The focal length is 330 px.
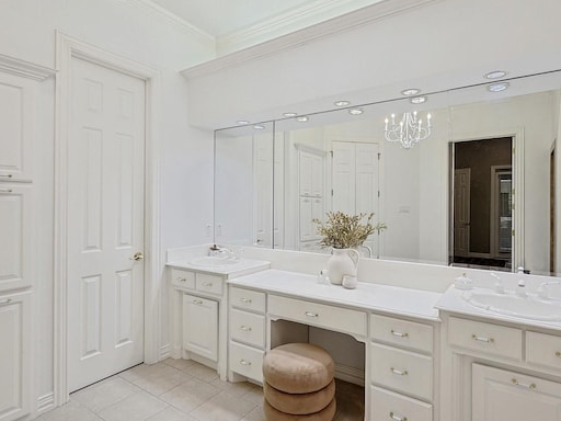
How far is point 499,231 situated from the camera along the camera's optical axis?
210cm

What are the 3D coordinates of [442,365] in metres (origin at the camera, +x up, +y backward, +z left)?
(-0.80, -1.66, -0.84)

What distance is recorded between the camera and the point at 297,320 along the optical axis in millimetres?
2215

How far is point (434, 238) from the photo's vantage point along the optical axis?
7.59 ft

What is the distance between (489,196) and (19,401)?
3270 mm

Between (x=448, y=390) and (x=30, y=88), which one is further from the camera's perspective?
(x=30, y=88)

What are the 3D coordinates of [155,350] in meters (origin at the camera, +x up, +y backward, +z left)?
(-1.23, -2.97, 1.10)

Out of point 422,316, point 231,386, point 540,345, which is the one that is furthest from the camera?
point 231,386

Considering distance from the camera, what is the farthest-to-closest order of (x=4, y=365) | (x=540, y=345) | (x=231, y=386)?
(x=231, y=386)
(x=4, y=365)
(x=540, y=345)

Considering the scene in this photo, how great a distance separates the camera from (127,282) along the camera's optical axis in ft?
9.39

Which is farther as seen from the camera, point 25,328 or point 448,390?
point 25,328

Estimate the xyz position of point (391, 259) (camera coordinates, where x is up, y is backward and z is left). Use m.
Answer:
(-0.37, -2.45, -0.85)

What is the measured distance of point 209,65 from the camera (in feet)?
9.80

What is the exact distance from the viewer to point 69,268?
2476mm

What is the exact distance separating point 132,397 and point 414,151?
2.74 metres

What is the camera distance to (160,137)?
118 inches

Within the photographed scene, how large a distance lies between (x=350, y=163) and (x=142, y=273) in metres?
2.06

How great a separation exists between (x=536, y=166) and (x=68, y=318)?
3.37 m

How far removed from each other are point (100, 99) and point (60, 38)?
0.46m

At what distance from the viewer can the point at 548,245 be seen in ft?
6.35

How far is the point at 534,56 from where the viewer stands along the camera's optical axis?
1630mm

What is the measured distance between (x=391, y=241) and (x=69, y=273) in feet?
7.90
